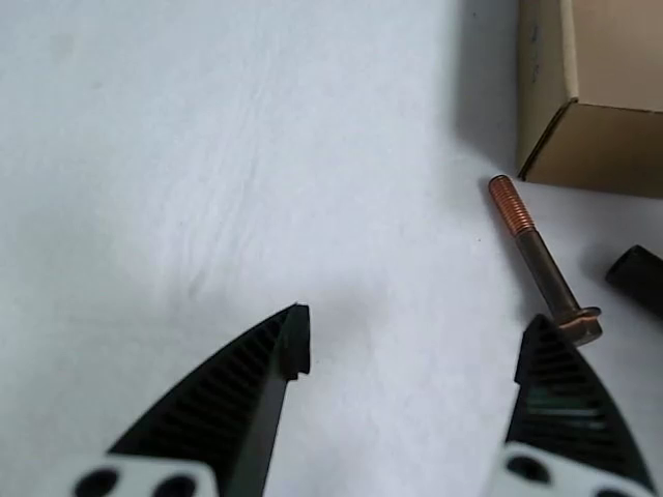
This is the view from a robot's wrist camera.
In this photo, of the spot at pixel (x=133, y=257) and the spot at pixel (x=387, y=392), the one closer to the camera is the spot at pixel (x=387, y=392).
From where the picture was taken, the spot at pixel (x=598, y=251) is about 0.19 m away.
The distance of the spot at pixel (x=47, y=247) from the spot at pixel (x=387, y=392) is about 0.16 m.
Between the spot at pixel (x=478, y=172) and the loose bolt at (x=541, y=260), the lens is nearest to the loose bolt at (x=541, y=260).
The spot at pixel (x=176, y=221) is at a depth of 0.21 m.
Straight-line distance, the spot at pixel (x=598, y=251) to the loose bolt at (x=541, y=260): 0.03 m.
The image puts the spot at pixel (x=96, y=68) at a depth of 0.25 m.
